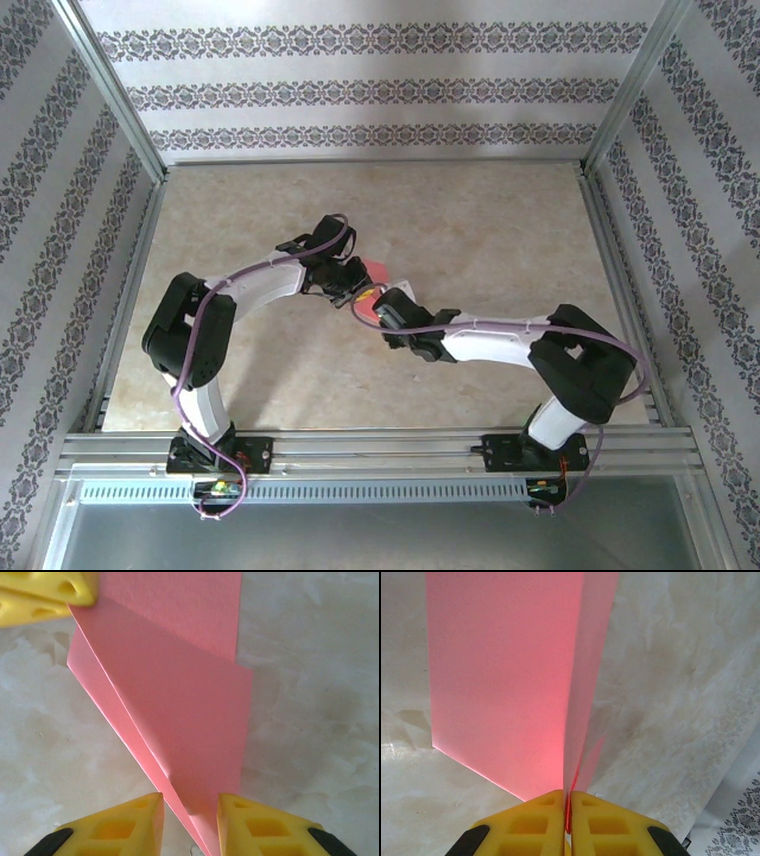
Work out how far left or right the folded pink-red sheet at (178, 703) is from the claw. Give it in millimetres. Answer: 6 millimetres to the left
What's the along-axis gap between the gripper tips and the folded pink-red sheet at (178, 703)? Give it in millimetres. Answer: 40 millimetres
